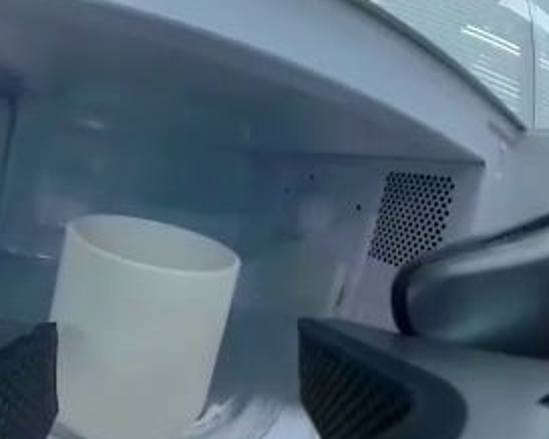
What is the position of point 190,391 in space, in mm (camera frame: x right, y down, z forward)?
(-35, 81, 131)

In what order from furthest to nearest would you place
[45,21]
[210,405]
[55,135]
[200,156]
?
[200,156]
[55,135]
[210,405]
[45,21]

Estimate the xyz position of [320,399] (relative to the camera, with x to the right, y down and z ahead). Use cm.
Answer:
(1.5, 5.2, 8.7)

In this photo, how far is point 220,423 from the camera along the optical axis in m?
0.169

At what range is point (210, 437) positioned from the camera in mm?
156

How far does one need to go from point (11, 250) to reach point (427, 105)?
39.1 cm

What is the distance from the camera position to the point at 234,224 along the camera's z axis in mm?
383

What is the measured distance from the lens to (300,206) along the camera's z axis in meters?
0.281

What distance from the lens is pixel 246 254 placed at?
35.6 centimetres

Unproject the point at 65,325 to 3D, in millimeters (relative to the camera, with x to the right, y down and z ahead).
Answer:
(-82, 47, 104)

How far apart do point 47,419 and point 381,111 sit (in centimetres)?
15.2

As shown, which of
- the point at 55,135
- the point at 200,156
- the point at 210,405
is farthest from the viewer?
the point at 200,156

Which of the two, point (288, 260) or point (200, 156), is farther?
point (200, 156)

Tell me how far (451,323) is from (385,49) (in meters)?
0.088

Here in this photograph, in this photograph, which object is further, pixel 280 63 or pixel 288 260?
pixel 288 260

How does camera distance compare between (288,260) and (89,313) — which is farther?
(288,260)

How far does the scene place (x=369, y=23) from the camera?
3.66 inches

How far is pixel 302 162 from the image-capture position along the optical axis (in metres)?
0.284

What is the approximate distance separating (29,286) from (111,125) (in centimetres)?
19.1

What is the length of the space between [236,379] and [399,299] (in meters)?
0.168

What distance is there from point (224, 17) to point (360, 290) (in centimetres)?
19.0

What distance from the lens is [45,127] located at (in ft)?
0.826

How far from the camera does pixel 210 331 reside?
0.129m
